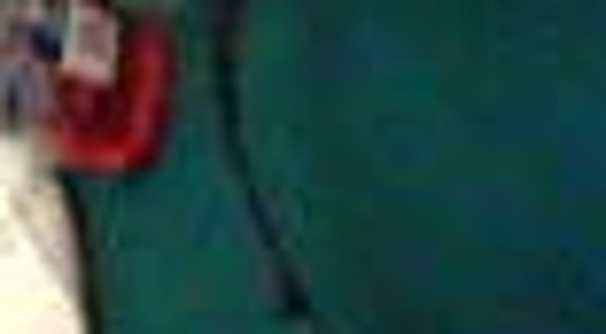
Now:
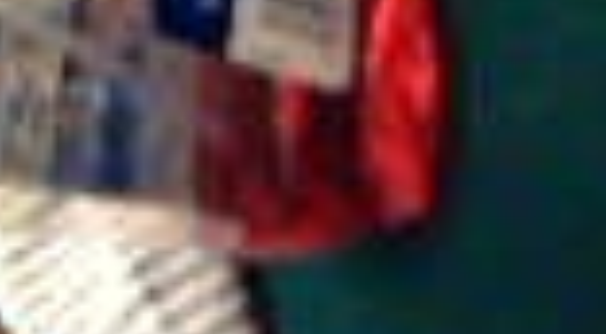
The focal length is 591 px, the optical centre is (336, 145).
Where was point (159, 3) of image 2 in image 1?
[34, 45]
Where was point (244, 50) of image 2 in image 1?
[67, 65]
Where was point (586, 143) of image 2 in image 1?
[208, 100]
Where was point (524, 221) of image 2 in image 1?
[186, 139]
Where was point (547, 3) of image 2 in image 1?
[203, 46]
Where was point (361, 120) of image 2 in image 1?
[116, 98]
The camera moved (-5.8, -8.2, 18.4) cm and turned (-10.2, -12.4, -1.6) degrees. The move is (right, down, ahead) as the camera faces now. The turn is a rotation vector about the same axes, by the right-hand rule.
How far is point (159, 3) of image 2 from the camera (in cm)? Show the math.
Same point in image 1: (34, 45)
Lens distortion: too large to triangulate
Estimated depth ≈ 11.5 cm
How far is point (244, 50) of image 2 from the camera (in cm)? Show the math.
Same point in image 1: (67, 65)
Lens distortion: too large to triangulate
Estimated depth ≈ 12.6 cm
